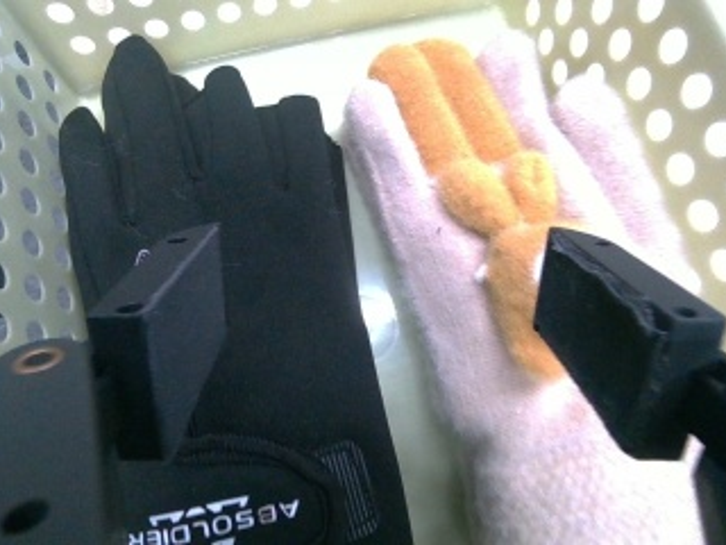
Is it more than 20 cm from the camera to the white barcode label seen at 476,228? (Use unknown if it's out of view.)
unknown

What distance is the black glove seen at 246,296 from the camera at, in cm? (Use unknown if it's out of view.)
14.9

So how far away from us is the spot at 536,450 in this picture, in cm?
12.9

